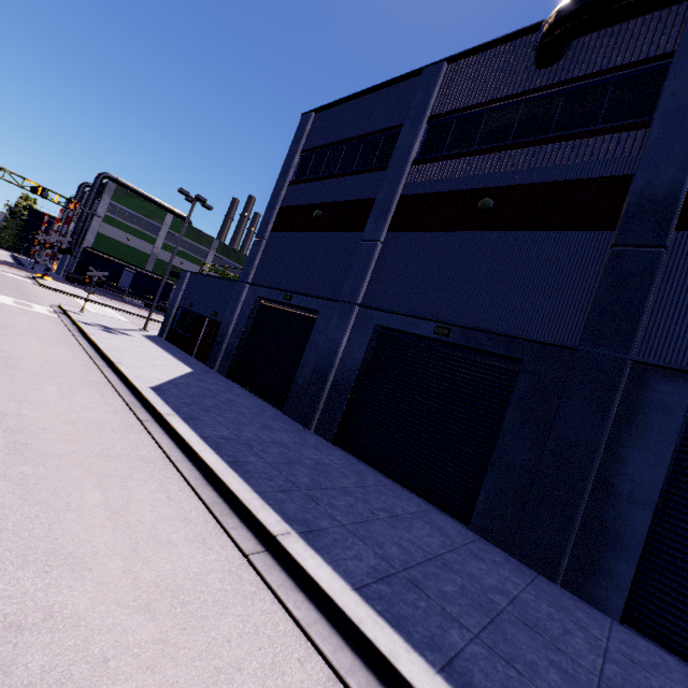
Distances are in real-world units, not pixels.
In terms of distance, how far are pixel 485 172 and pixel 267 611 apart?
12.2m

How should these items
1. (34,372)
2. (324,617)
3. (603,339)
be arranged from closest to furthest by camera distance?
(324,617), (603,339), (34,372)

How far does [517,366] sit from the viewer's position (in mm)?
9125

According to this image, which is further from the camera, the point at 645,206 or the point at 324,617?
the point at 645,206

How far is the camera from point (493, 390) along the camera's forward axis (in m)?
9.29

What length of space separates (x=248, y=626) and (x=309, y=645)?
2.27ft

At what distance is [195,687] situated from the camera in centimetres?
294

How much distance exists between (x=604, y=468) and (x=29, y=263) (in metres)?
77.7

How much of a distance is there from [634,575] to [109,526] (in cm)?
897

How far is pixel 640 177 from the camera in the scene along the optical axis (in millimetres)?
7977

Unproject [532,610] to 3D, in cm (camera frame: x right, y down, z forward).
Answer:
(311, 439, 568)

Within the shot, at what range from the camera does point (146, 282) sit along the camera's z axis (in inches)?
1918

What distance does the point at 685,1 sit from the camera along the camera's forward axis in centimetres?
802

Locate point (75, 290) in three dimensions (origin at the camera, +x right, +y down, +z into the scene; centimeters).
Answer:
(-2856, -567, 3662)

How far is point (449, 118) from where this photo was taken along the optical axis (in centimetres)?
1255

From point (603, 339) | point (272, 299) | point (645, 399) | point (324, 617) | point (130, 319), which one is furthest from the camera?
point (130, 319)

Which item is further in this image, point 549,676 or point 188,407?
point 188,407

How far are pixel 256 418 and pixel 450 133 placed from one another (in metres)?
12.1

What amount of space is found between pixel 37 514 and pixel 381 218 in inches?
484

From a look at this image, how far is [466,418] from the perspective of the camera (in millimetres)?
9562

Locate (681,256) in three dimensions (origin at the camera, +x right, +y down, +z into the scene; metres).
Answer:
(7.14, -1.86, 7.29)

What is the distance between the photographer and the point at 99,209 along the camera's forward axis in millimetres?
47125

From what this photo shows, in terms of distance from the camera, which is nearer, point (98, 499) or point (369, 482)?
point (98, 499)
